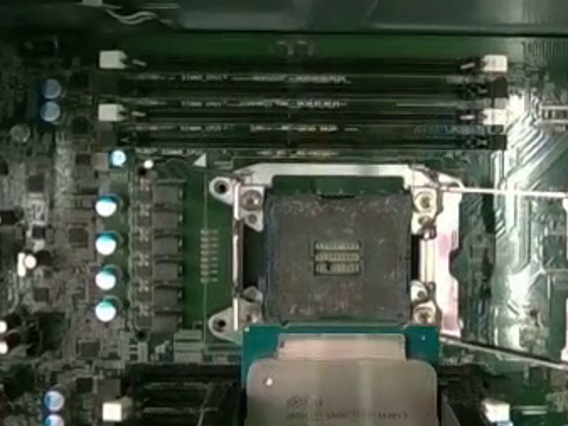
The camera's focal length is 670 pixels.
Prompt: Looking at this photo, what's the depth of the surface at [42, 39]?
[A] 0.266 m
[B] 0.189 m
[C] 0.374 m
Response: A

Prompt: Can you tell how far the surface at [4, 421] is from the camera?
[A] 0.280 m
[B] 0.410 m
[C] 0.598 m
Response: A

Prompt: Work out how far the surface at [107, 184] is from the surface at [144, 24].
[A] 0.018 m
[B] 0.066 m
[C] 0.035 m
[D] 0.125 m
Response: B

Prompt: How far apart are the surface at [558, 386] and the surface at [501, 56] in real space, point to point?
[A] 0.063 m
[B] 0.138 m
Response: B

Prompt: How much distance separates the camera from the surface at [144, 24]?
[A] 0.136 m
[B] 0.468 m
[C] 0.074 m
[D] 0.252 m
Response: D

Prompt: Report the depth value at the surface at [107, 184].
[A] 0.141 m
[B] 0.523 m
[C] 0.271 m
Response: C

